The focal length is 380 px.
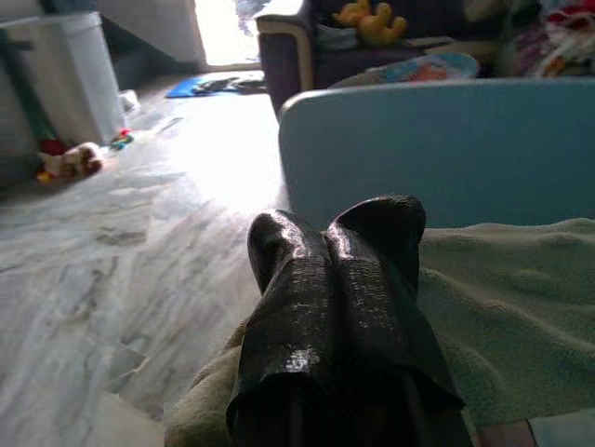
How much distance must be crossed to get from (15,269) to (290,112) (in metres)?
1.159

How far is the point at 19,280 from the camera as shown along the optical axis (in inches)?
42.14

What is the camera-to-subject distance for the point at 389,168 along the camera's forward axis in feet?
1.158

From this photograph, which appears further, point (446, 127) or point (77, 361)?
point (77, 361)

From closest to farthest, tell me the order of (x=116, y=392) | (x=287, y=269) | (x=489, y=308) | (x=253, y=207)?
(x=287, y=269)
(x=489, y=308)
(x=116, y=392)
(x=253, y=207)

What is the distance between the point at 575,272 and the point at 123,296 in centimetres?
106.2

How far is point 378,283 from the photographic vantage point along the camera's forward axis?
0.222 ft

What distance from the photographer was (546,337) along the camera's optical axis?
88 millimetres

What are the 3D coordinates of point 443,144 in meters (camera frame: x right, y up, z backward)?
(0.127, 0.073, -0.341)

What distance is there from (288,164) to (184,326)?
0.690 m

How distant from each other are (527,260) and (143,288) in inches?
41.17

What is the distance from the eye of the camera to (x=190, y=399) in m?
0.077

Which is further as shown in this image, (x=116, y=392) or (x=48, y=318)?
(x=48, y=318)

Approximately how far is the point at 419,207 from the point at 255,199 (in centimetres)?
123.5

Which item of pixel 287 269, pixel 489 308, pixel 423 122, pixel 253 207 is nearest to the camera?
pixel 287 269

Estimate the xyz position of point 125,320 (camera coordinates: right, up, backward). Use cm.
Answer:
(-43.8, -23.4, -94.0)

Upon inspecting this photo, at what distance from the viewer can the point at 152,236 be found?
3.907 feet

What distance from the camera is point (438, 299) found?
0.331 feet

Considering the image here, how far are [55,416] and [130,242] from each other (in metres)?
0.520

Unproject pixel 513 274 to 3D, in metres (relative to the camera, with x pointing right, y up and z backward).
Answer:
(0.060, -0.014, -0.108)

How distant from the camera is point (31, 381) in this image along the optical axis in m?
0.836

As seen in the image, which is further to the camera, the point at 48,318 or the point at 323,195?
the point at 48,318

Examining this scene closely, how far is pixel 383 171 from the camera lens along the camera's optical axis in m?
0.355
